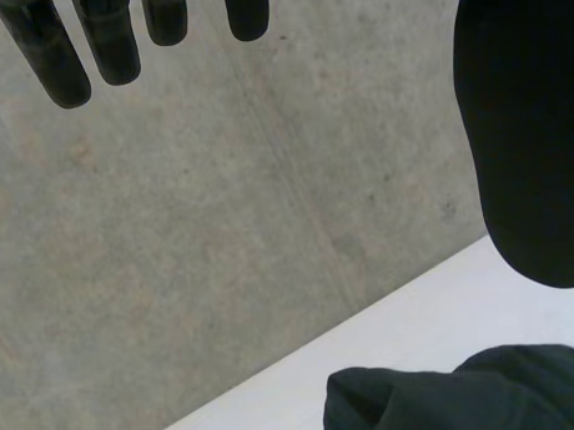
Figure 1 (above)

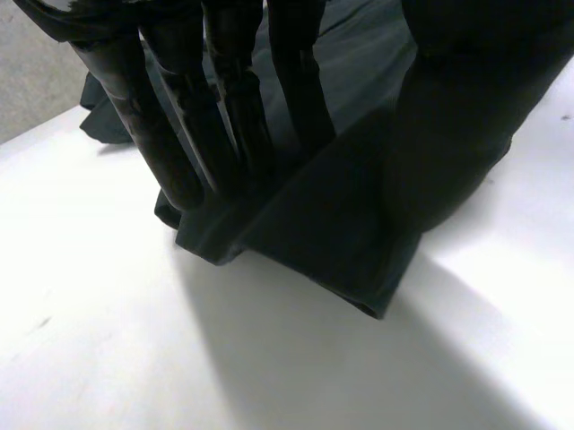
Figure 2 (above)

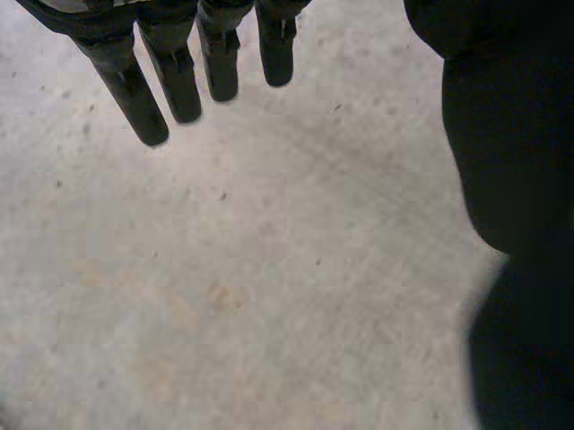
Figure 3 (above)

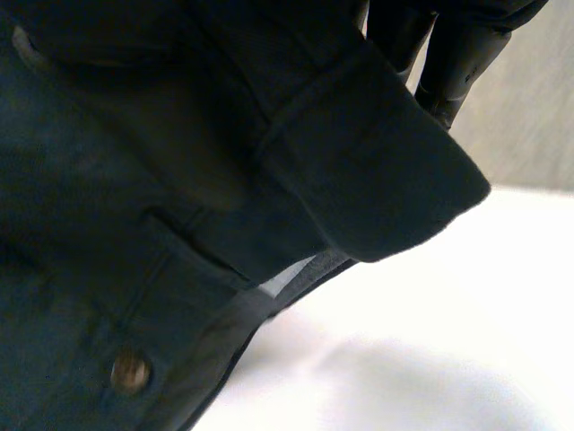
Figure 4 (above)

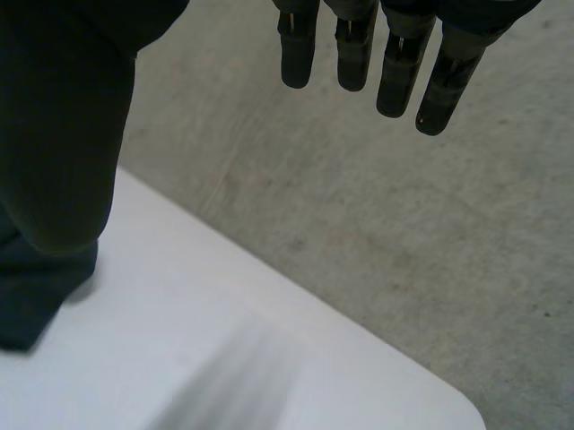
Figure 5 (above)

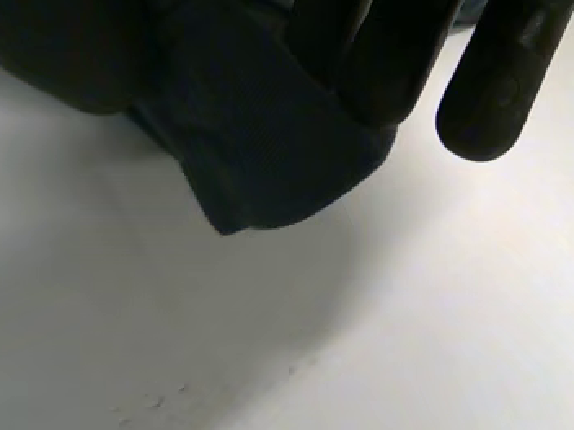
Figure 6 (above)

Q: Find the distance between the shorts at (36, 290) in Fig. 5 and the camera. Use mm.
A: 382 millimetres.
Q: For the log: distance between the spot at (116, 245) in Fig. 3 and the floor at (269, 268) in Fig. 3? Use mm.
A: 241 millimetres.
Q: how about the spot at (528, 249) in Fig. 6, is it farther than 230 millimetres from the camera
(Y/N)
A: Y.
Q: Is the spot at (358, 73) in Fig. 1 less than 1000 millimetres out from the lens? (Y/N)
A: Y.
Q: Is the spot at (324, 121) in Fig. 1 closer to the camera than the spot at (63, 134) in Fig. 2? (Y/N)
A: N.
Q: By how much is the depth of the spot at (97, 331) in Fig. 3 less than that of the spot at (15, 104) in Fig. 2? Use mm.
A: 106 millimetres.
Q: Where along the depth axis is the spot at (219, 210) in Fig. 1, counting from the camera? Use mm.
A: 705 millimetres.
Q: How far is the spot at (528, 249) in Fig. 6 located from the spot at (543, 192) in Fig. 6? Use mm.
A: 49 millimetres.
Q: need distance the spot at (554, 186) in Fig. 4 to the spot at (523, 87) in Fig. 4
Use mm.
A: 149 millimetres.
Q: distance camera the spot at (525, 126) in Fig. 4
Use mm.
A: 510 millimetres.
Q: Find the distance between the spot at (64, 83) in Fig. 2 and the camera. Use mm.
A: 627 millimetres.
